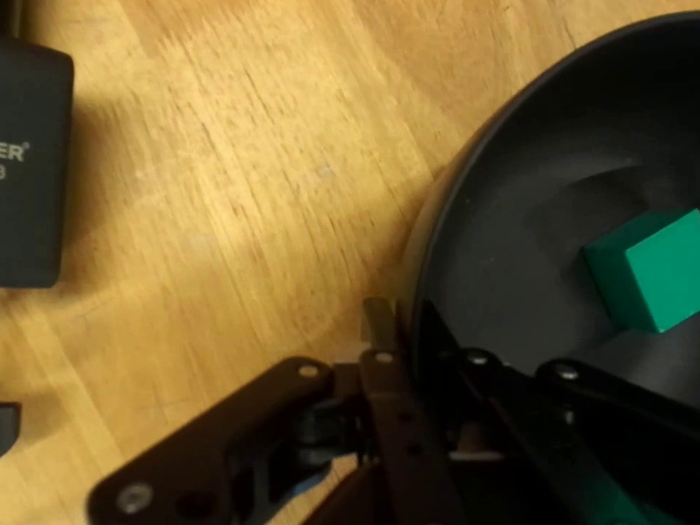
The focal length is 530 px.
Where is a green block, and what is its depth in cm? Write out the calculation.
Pixel: (660, 274)
Opposite edges: (634, 218), (681, 321)
Apparent size = sqrt((681 - 634)^2 + (321 - 218)^2) = 113 px
True size: about 3.8 cm
Distance = focal length * true size / apparent size = 530 * 3.8 / 113 = 17.8 cm
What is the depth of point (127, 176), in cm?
19.6
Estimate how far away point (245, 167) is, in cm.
20.0
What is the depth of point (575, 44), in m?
0.21
